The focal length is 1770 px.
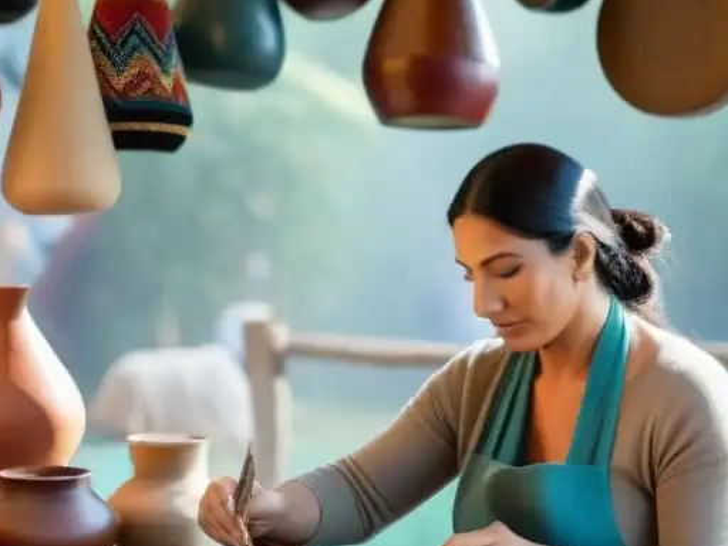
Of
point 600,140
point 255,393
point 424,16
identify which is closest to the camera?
point 424,16

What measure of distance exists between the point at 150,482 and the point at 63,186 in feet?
1.62

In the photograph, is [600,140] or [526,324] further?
[600,140]

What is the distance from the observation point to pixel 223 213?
46.8 feet

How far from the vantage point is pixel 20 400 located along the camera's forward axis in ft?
8.41

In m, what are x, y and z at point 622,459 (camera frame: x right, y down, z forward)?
(0.34, 0.25, 2.34)

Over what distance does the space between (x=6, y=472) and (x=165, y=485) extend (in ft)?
0.93

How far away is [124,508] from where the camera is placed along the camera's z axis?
2587 millimetres

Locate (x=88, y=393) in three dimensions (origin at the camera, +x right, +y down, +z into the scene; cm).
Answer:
(-214, 93, 1388)

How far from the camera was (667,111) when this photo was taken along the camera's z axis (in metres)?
3.01

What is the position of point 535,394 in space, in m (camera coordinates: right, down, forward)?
(0.24, 0.17, 2.47)

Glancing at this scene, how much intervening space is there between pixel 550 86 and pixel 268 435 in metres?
8.23

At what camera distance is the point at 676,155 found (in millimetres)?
13725

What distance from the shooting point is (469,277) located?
7.89 feet

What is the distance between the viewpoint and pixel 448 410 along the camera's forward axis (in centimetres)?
263

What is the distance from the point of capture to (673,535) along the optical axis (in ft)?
7.46

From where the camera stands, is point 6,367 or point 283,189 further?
point 283,189

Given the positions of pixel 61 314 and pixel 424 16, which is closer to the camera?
pixel 424 16

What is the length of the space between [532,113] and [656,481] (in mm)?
11478

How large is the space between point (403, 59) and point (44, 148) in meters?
0.76

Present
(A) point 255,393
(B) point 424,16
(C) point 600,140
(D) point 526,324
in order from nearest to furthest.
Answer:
(D) point 526,324, (B) point 424,16, (A) point 255,393, (C) point 600,140

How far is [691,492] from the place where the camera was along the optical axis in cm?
226
